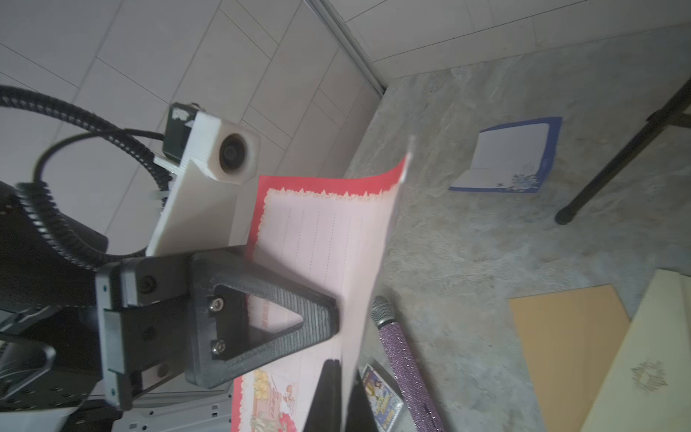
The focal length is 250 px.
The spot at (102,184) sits 48 centimetres from the camera.
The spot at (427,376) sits 40 centimetres from the camera.
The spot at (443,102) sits 60 centimetres from the camera.
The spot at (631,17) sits 39 centimetres from the camera.
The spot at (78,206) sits 47 centimetres from the camera.
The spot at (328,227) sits 13 centimetres from the camera.
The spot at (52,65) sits 42 centimetres from the camera.
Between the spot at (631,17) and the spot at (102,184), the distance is 93 centimetres.
